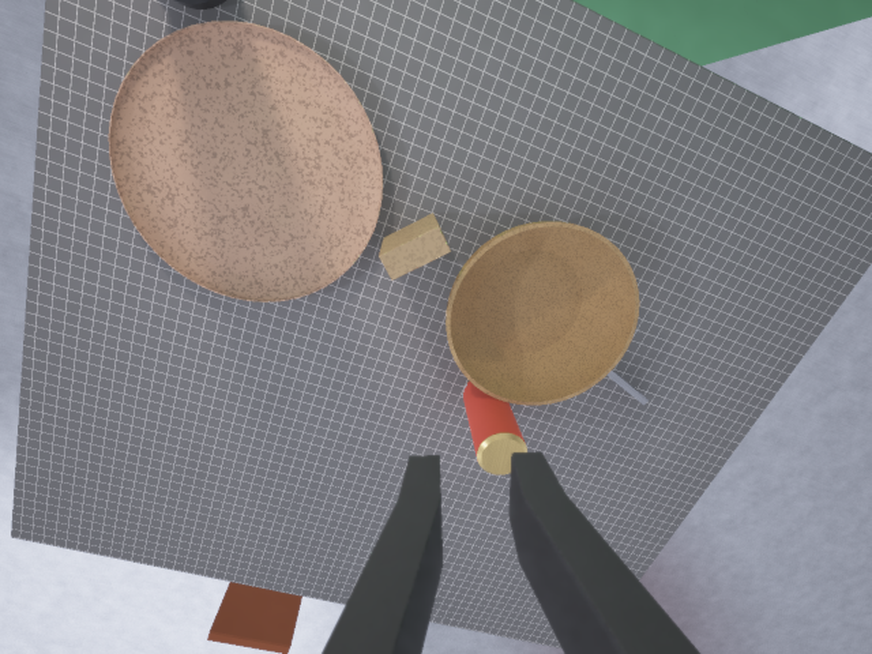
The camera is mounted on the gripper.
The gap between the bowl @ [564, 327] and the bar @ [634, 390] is 2.8 cm.
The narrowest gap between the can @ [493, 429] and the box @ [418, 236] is 18.2 cm.
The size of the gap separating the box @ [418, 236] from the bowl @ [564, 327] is 2.8 cm.
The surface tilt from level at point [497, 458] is 0°.
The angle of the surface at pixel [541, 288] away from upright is 90°.
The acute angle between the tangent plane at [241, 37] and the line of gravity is 64°.
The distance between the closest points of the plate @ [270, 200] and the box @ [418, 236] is 1.3 cm.
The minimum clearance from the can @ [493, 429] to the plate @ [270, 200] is 20.8 cm.
